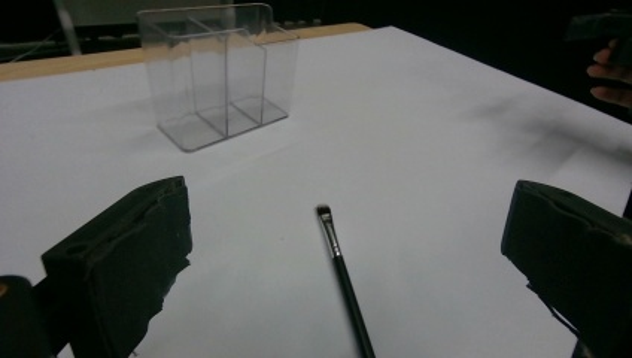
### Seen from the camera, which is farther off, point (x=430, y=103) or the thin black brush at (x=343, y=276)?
In this photo, of point (x=430, y=103) and the thin black brush at (x=343, y=276), the more distant one is point (x=430, y=103).

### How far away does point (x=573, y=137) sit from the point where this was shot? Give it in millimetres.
From the viewpoint of this photo, point (x=573, y=137) is 436 mm away.

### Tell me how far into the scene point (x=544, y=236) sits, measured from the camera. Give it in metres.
Seen from the camera, point (x=544, y=236) lies at a depth of 0.074 m.

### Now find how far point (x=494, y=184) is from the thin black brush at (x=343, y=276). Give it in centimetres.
The 3D distance between the thin black brush at (x=343, y=276) and point (x=494, y=184) comes to 20.6 cm.

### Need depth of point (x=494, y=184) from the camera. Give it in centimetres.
The camera is separated from point (x=494, y=184) by 32.7 cm.

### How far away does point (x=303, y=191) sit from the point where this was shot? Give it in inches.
From the lens, point (x=303, y=191) is about 10.8 in away.

